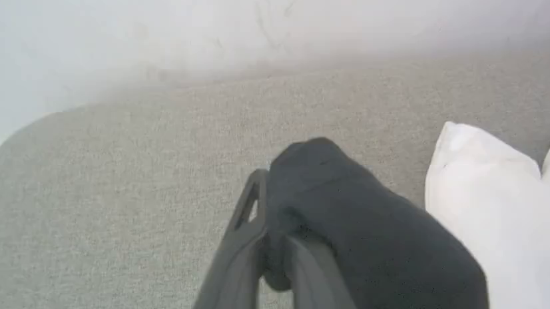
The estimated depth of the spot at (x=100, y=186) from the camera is 27.2 centimeters.
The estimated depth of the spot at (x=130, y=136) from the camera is 30.4 centimeters.
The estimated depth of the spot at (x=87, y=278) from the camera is 23.1 centimeters.
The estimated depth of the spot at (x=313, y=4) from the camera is 37.0 centimeters.
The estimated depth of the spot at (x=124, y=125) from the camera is 31.6 centimeters.
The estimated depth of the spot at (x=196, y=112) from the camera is 31.6 centimeters.
